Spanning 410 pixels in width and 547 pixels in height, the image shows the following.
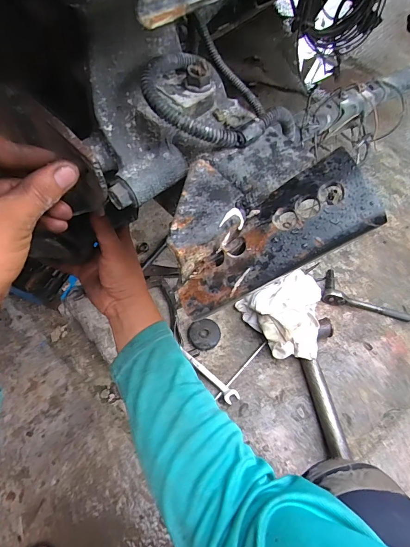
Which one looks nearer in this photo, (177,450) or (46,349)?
(177,450)

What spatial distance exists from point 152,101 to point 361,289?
26.98 inches

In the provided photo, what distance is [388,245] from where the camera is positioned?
82.9 cm

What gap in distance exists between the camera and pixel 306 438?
612 millimetres

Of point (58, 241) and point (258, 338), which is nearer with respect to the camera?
point (58, 241)

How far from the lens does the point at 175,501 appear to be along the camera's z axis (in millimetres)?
305

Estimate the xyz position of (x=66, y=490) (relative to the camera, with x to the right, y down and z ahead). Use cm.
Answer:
(-24.1, 37.9, 58.9)

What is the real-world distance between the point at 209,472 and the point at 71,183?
0.903ft

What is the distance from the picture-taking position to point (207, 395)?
1.182 feet

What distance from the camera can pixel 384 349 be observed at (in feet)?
2.282

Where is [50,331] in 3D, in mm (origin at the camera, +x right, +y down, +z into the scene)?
(-330, 124, 720)

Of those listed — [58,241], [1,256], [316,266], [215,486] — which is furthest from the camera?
[316,266]

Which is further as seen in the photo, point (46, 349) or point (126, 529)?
point (46, 349)

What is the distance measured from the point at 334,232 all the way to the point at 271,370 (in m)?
0.525

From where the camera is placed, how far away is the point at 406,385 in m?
0.674

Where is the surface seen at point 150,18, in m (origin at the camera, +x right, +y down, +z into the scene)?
(-0.023, -0.107, 0.141)

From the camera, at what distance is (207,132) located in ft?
0.736

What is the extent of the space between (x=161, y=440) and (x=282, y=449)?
359 millimetres

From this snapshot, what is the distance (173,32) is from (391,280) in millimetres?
742

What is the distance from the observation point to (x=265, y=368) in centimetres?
67.4

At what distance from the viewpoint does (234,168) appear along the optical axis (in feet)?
0.781

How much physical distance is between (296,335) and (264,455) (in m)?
0.220

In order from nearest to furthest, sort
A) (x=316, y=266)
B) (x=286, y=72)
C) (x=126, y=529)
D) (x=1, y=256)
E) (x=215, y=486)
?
(x=1, y=256) → (x=215, y=486) → (x=126, y=529) → (x=316, y=266) → (x=286, y=72)
